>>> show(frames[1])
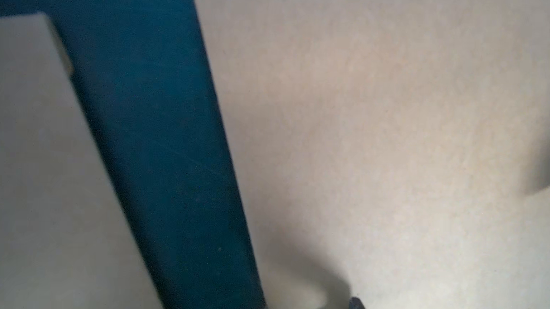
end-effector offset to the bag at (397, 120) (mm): right 33, then up 62, then forward 26
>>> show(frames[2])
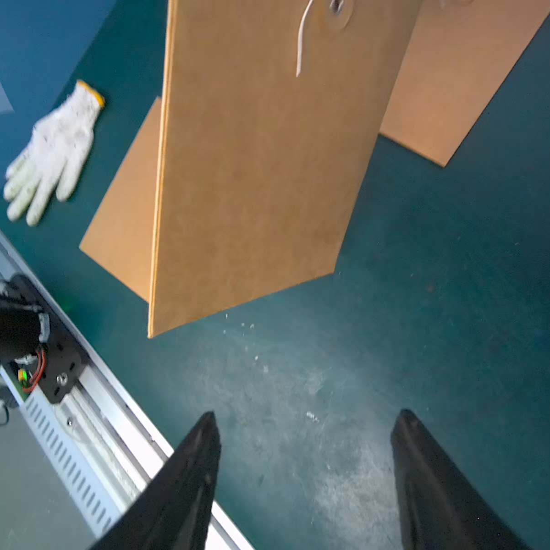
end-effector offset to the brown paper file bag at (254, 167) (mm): left 26, then up 54, then forward 108
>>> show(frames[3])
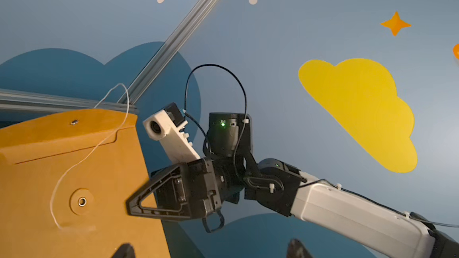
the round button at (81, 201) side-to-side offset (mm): left 133
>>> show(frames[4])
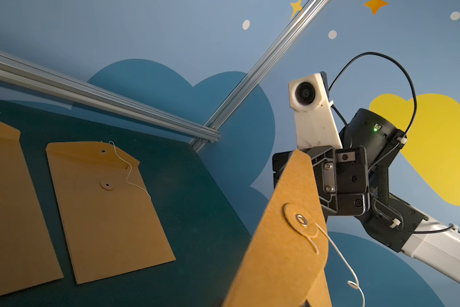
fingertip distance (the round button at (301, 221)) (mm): 36
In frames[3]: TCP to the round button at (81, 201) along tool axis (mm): 137
